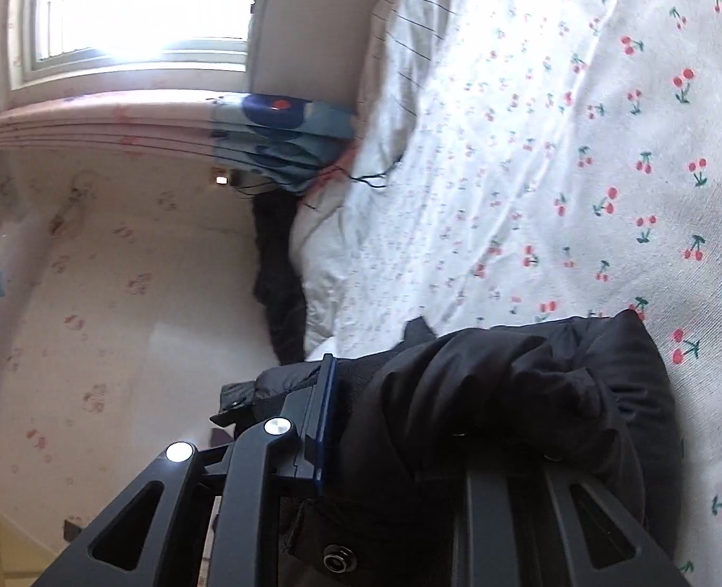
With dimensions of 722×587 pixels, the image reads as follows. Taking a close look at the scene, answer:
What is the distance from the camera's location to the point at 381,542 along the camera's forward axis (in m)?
0.082

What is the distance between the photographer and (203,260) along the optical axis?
4.141 ft

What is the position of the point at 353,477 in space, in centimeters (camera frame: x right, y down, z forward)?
(-0.2, 5.0, 7.8)

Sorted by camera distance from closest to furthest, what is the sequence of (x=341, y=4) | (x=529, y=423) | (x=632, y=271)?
1. (x=529, y=423)
2. (x=632, y=271)
3. (x=341, y=4)

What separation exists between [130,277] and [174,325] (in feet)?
1.215

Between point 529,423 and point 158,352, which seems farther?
point 158,352

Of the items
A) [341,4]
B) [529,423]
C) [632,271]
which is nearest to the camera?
[529,423]

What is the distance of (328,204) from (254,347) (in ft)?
1.799

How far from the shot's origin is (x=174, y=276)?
3.919 feet

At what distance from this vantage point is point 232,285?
3.945 feet

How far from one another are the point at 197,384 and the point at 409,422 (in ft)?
3.560

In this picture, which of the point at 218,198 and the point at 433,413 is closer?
the point at 433,413

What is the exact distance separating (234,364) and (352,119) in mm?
842

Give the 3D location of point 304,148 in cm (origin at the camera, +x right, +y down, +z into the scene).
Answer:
(-16.5, -41.8, 86.4)

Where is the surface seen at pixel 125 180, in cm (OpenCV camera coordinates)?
(-111.8, -52.3, 117.0)

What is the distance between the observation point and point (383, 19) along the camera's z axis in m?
0.606

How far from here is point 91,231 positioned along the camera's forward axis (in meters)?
1.259

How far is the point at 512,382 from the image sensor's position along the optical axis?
6.8 cm

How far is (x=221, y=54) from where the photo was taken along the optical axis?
0.829 meters

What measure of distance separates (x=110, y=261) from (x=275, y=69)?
112.8 centimetres

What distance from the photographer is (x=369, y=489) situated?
0.252 feet

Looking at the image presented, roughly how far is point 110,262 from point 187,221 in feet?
1.427
